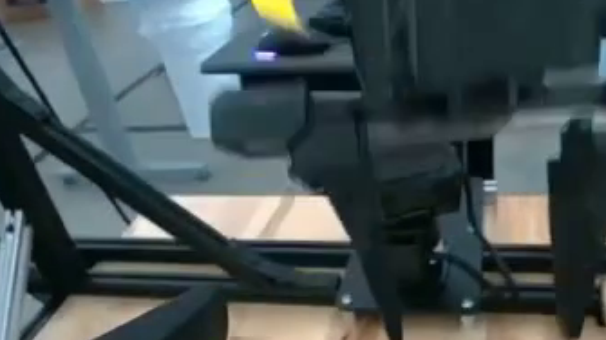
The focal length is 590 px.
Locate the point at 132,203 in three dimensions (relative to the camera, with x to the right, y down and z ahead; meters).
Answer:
(-0.149, 0.030, 0.542)

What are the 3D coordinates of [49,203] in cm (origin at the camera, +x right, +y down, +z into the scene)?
(-24.2, 3.3, 59.8)

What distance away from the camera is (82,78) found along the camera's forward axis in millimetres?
2469

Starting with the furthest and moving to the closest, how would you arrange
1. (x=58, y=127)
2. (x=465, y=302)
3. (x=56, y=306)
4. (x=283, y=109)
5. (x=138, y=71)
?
(x=138, y=71) → (x=56, y=306) → (x=58, y=127) → (x=465, y=302) → (x=283, y=109)

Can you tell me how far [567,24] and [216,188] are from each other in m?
2.339

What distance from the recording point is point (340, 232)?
0.647 m

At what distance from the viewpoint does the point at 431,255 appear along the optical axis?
50.3 cm

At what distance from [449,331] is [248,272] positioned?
0.630ft

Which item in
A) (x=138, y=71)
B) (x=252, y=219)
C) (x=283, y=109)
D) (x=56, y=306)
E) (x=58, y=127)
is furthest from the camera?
(x=138, y=71)

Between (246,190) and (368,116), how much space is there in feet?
7.211

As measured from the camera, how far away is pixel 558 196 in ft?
0.693

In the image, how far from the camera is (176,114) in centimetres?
315.2

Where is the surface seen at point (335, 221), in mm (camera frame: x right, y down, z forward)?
(38, 59, 666)

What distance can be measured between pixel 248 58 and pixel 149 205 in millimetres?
514

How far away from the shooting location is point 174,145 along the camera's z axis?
9.328 feet

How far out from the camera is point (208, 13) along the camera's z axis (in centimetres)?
270.1

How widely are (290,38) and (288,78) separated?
0.293 ft

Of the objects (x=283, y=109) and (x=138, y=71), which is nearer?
(x=283, y=109)

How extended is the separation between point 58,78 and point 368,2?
3716 mm

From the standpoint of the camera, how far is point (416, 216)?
481 mm

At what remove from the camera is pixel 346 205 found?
8.01 inches

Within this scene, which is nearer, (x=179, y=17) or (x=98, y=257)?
(x=98, y=257)

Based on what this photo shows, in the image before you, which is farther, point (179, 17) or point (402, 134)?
point (179, 17)
